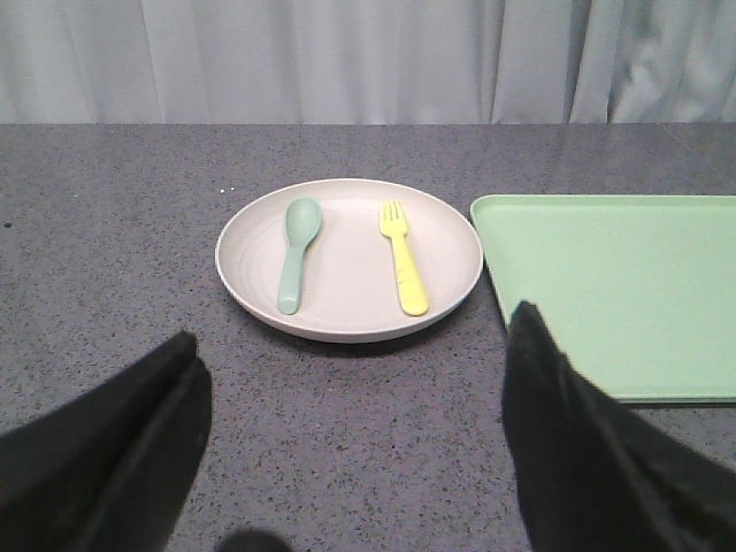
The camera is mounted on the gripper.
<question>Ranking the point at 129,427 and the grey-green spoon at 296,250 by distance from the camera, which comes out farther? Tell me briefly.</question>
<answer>Looks like the grey-green spoon at 296,250.</answer>
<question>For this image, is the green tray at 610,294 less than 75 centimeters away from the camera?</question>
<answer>Yes.</answer>
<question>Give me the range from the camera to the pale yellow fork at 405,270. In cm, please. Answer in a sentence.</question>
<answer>That's 47.8 centimeters.</answer>
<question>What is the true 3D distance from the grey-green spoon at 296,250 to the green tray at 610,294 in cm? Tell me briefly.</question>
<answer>Just about 27.2 centimeters.</answer>
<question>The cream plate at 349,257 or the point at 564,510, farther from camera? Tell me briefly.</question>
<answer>The cream plate at 349,257.</answer>
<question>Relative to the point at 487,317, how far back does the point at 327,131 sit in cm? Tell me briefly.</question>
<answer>30.4 centimeters behind.</answer>
